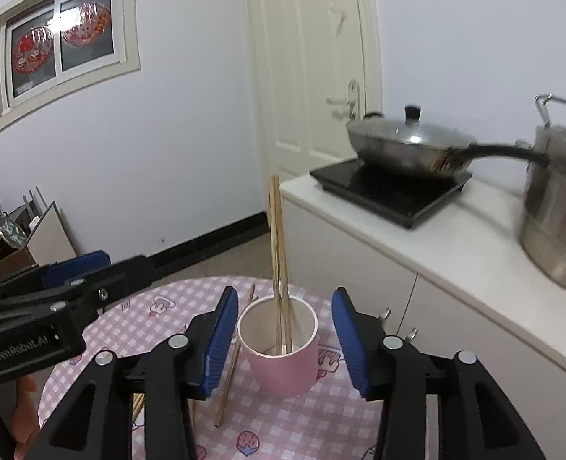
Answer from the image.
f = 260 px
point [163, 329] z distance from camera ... 36.7 centimeters.
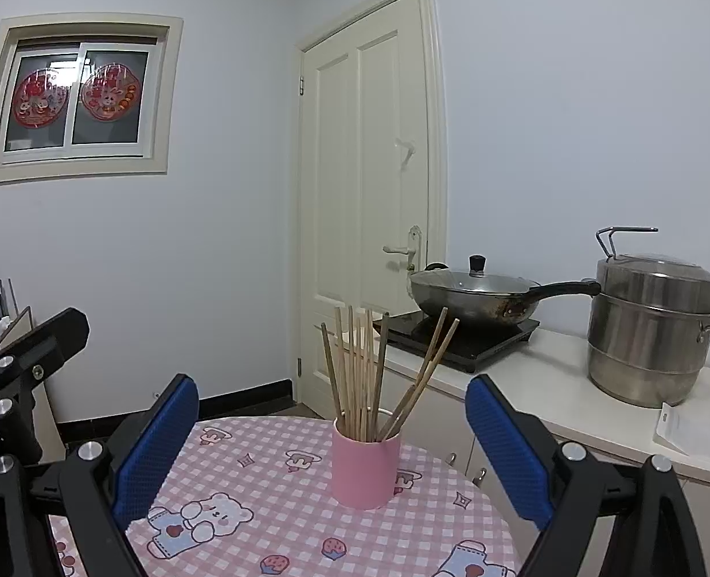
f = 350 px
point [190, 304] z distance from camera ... 160.7 centimeters.
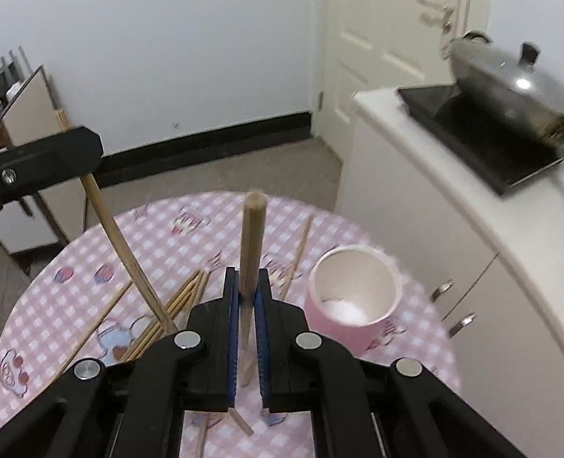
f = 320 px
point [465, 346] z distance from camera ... 44.9 centimeters.
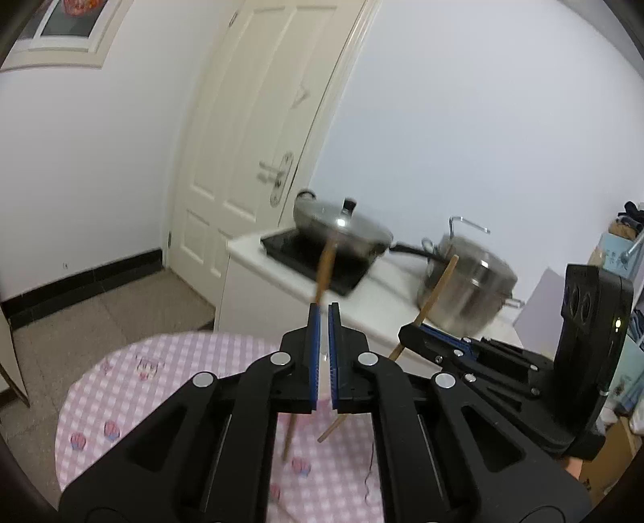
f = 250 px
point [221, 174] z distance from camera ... 121.5 centimeters.
